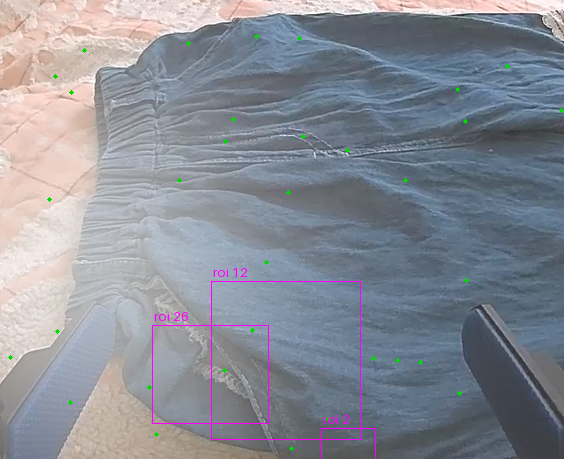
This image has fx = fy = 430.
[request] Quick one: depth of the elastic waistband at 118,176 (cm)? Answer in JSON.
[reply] {"answer_cm": 22.2}
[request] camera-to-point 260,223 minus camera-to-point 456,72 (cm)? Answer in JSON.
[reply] {"answer_cm": -10.2}
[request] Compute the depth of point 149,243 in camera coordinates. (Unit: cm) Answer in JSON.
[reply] {"answer_cm": 18.1}
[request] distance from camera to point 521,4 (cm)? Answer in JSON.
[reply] {"answer_cm": 41.5}
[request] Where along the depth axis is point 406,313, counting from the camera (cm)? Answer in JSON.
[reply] {"answer_cm": 18.4}
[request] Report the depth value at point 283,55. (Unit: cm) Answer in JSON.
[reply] {"answer_cm": 29.5}
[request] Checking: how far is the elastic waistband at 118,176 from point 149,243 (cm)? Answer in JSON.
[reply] {"answer_cm": 6.3}
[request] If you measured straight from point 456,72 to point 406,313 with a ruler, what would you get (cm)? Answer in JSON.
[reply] {"answer_cm": 22.4}
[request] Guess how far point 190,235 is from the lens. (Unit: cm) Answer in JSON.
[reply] {"answer_cm": 19.5}
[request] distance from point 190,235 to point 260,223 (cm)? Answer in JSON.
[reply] {"answer_cm": 3.6}
